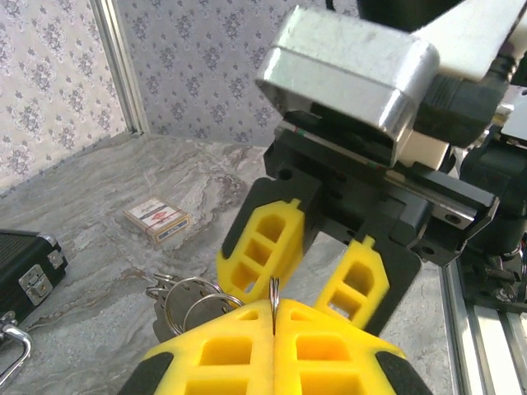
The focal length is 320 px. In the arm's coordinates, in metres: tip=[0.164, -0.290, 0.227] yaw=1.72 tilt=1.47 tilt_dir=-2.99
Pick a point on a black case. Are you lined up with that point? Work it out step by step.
Black case: pixel (34, 262)
Spot straight below the gripper: below the image
Gap right in the image ≈ -0.264 m
Gap up in the image ≈ 0.195 m
Image right, in the arm's axes = (cos(yaw), sin(yaw)) = (cos(1.72), sin(1.72)) = (-0.149, 0.989)
Image up, in the arm's axes = (-sin(yaw), cos(yaw)) = (-0.989, -0.149)
Move = gap right × image right + gap up × image up = -0.264 × (-0.149, 0.989) + 0.195 × (-0.989, -0.149) = (-0.154, -0.290) m
New position = tip + move = (0.164, -0.290) + (-0.154, -0.290) = (0.010, -0.580) m
Length of the move = √((-0.154)² + (-0.290)²) = 0.328 m
Lined up (within 0.02 m)? 0.328 ≥ 0.02, so no
